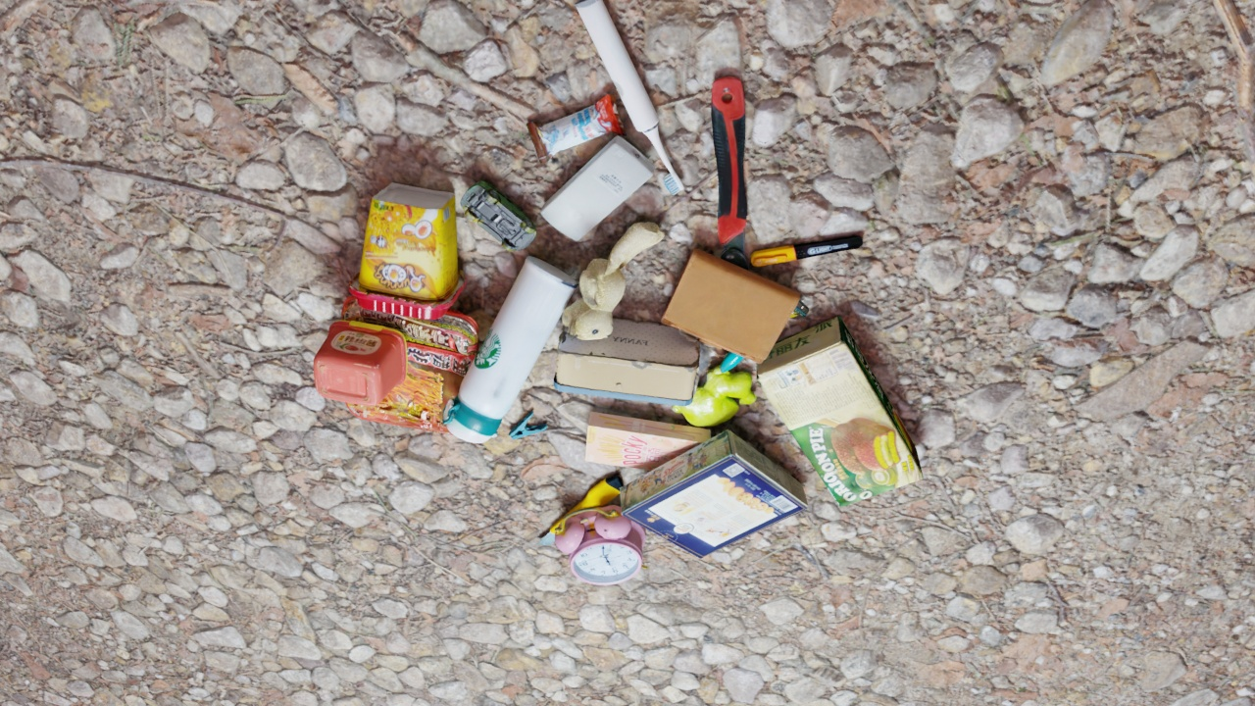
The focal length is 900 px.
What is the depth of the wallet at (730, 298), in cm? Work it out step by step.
Opposite edges: (676, 285), (781, 333)
Actual span parallel to the image plane ≈ 13.2 cm
Span in pixels = √((781 - 676)² + (333 - 285)²) = 115 px
Distance from the camera = focal length × actual span / span in pixels = 900 × 13.2 / 115 = 103.3 cm
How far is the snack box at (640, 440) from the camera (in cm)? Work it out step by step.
Opposite edges: (588, 418), (710, 437)
Actual span parallel to the image plane ≈ 16.1 cm
Span in pixels = √((710 - 588)² + (437 - 418)²) = 123 px
Distance from the camera = focal length × actual span / span in pixels = 900 × 16.1 / 123 = 117.8 cm
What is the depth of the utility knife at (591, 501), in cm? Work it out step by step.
Opposite edges: (540, 536), (623, 483)
Actual span parallel to the image plane ≈ 13.9 cm
Span in pixels = √((623 - 540)² + (536 - 483)²) = 98 px
Distance from the camera = focal length × actual span / span in pixels = 900 × 13.9 / 98 = 127.7 cm
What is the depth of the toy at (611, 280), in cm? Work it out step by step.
Opposite edges: (643, 221), (577, 339)
Actual span parallel to the image plane ≈ 15.0 cm
Span in pixels = √((643 - 577)² + (339 - 221)²) = 135 px
Distance from the camera = focal length × actual span / span in pixels = 900 × 15.0 / 135 = 100.0 cm
